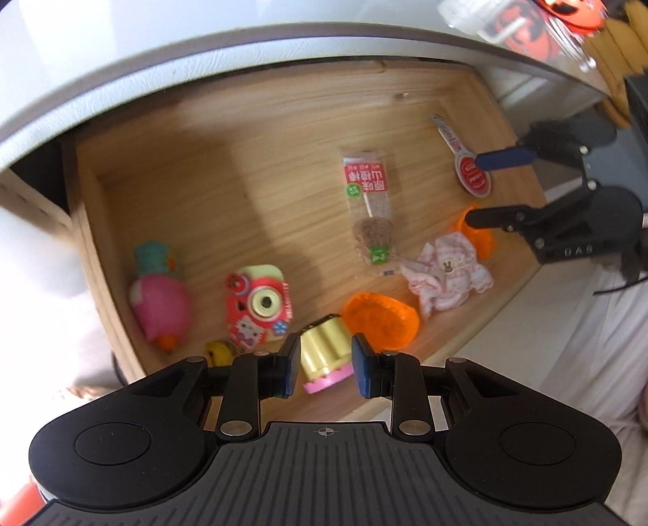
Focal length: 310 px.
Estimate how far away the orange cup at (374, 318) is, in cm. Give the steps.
Actual size ≈ 5.9 cm
Opposite edges: (346, 303), (413, 340)
Apparent size = √((413 - 346)² + (340 - 303)²) = 77 px
Distance = focal length × actual size / apparent size = 310 × 5.9 / 77 = 23.8 cm
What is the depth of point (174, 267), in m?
0.19
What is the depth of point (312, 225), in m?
0.24
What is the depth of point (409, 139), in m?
0.29
